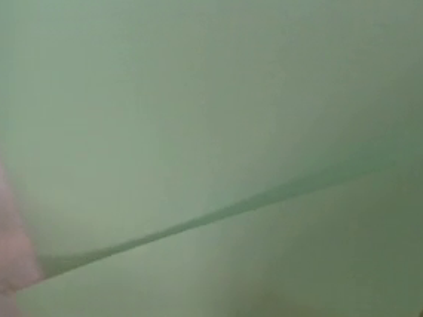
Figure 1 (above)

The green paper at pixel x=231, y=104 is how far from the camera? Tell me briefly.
About 0.083 m from the camera.
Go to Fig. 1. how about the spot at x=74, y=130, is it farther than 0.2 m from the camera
No.
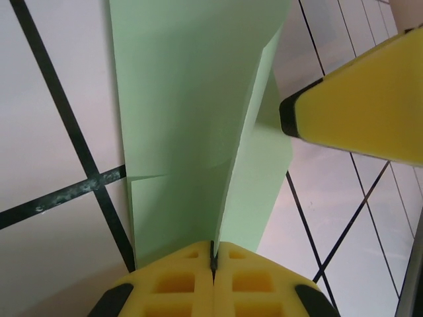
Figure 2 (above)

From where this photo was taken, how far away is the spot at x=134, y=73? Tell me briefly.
I'd estimate 0.096 m.
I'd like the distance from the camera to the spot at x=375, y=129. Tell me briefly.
I'd say 0.069 m.
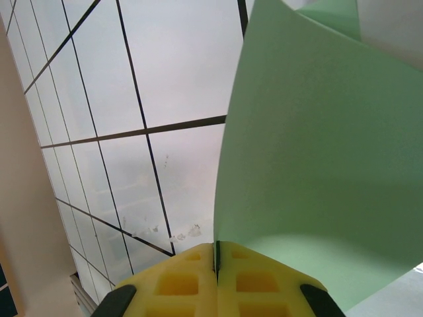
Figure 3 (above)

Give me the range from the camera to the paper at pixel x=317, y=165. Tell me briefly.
The camera is 0.096 m from the paper at pixel x=317, y=165.
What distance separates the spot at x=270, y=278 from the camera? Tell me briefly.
Maybe 0.068 m.
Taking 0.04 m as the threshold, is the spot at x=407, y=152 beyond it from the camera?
Yes.
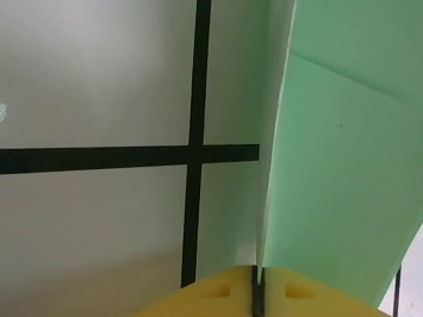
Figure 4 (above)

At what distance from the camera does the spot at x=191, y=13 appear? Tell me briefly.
Roughly 0.096 m from the viewpoint.
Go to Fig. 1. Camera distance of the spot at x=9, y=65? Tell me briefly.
It's roughly 0.116 m from the lens.
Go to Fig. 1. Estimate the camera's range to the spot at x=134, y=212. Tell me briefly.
The spot at x=134, y=212 sits about 0.100 m away.
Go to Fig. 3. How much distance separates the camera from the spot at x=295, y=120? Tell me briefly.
0.097 m, roughly.
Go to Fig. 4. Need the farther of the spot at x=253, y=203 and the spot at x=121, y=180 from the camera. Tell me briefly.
The spot at x=253, y=203, it's more distant.
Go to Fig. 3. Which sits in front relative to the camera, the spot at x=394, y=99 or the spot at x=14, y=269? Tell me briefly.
The spot at x=394, y=99 is closer.
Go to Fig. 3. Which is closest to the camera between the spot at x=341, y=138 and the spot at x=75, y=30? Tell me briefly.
That's the spot at x=341, y=138.
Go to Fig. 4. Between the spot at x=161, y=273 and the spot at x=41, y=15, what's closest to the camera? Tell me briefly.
That's the spot at x=41, y=15.
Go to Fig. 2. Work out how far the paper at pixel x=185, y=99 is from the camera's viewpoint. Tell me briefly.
Approximately 0.109 m.
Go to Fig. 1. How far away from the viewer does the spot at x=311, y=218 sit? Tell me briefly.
Around 0.077 m.
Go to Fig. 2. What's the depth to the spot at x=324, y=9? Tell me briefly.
The spot at x=324, y=9 sits about 0.242 m away.
